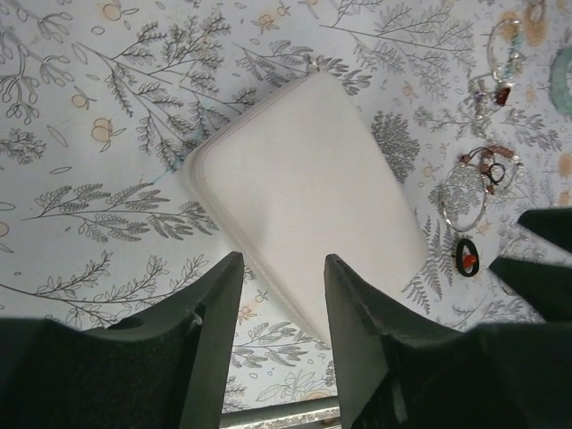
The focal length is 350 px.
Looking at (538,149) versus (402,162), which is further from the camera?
(538,149)

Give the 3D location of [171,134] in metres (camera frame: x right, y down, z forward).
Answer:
(-0.073, -0.053, 0.215)

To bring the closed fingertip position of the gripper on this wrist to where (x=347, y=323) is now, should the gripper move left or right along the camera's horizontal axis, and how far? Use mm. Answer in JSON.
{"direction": "right", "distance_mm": 21}

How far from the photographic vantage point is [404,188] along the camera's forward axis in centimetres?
29.9

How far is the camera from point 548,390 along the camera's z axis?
0.101 feet

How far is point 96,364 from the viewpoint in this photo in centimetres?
4.5

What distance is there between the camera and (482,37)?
0.33 m

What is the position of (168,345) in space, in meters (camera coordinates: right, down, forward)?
(-0.021, 0.023, 0.062)

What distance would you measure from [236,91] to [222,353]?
0.577ft

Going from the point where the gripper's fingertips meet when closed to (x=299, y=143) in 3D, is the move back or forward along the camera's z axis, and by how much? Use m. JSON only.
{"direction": "forward", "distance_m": 0.049}

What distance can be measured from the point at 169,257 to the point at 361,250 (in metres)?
0.12

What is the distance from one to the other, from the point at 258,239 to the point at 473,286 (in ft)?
0.86

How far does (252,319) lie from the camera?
0.25m

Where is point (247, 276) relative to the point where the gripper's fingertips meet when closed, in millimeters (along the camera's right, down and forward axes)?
(-25, 22, 95)

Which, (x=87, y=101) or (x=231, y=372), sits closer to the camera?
(x=87, y=101)

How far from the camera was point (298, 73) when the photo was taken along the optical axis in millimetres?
248

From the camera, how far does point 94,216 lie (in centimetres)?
20.1

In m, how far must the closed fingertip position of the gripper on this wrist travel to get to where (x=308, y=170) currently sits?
0.07

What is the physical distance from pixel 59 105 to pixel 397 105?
0.24 meters

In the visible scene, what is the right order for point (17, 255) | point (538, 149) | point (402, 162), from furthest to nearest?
point (538, 149) > point (402, 162) > point (17, 255)

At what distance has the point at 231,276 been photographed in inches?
4.96

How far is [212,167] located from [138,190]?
6.1 centimetres

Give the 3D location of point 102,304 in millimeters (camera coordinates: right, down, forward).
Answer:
(-112, 51, 207)

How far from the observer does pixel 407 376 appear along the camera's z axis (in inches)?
2.09

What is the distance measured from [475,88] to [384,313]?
0.32 metres

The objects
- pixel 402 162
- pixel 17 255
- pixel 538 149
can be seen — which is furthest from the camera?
pixel 538 149

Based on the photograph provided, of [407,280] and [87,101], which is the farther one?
[407,280]
